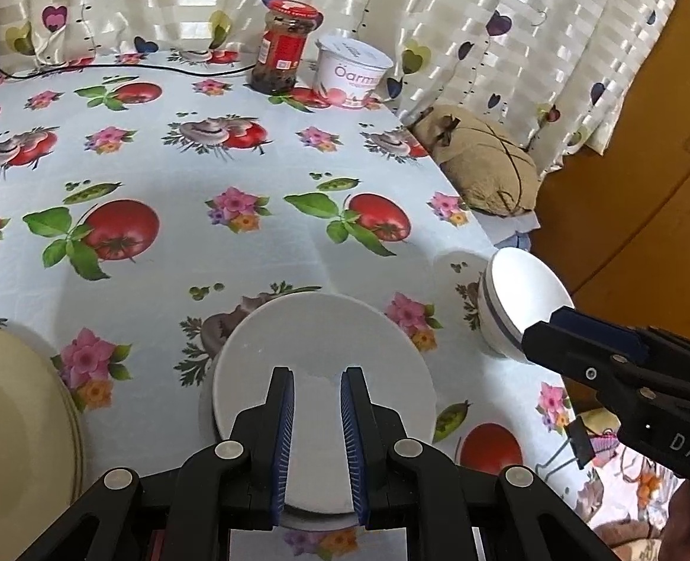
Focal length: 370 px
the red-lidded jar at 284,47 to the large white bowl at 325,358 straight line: 41.0 centimeters.
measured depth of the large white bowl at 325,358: 17.7 centimeters.
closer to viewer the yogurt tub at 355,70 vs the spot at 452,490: The spot at 452,490.
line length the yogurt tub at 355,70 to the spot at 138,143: 29.9 centimeters.
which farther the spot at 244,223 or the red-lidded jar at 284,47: The red-lidded jar at 284,47.
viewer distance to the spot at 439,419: 25.3 centimeters.
